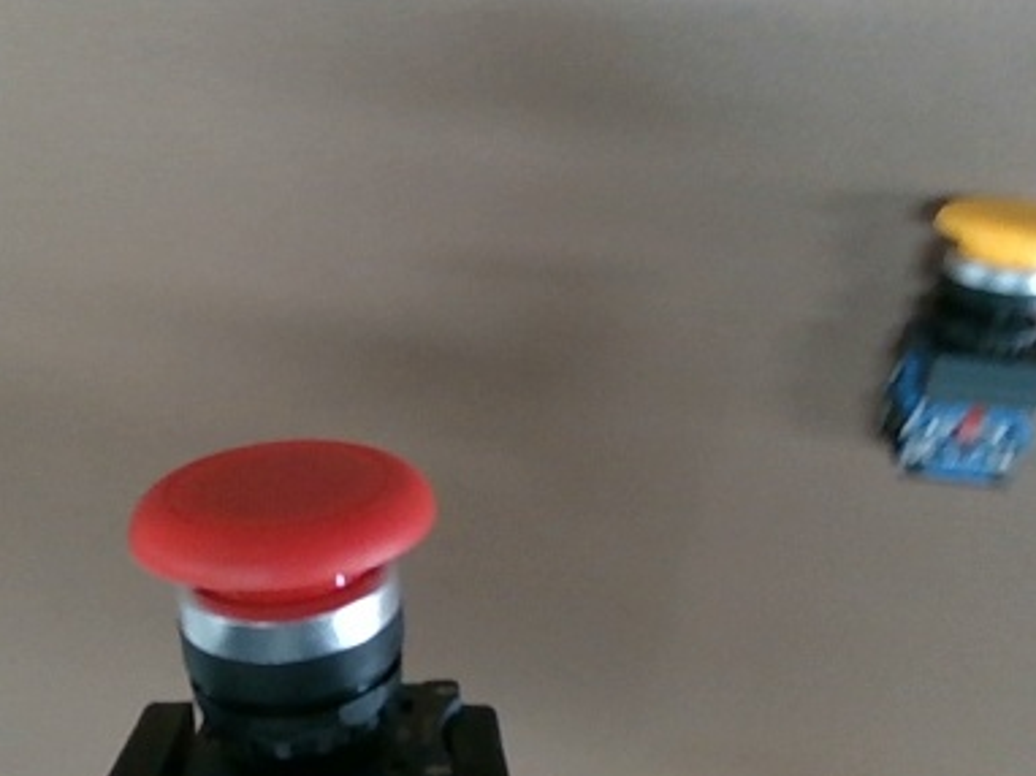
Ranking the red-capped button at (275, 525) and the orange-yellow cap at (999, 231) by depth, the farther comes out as the orange-yellow cap.
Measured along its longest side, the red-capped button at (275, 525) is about 1.4 inches.
